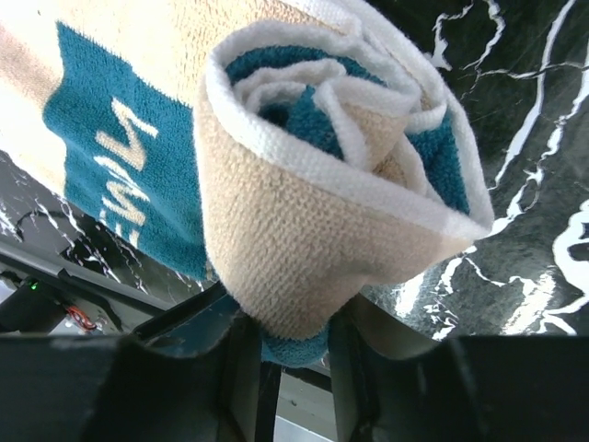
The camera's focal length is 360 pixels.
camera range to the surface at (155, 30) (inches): 5
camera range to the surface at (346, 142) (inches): 3
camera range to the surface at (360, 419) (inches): 3
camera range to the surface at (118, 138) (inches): 7
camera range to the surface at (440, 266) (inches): 7
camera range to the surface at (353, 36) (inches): 4
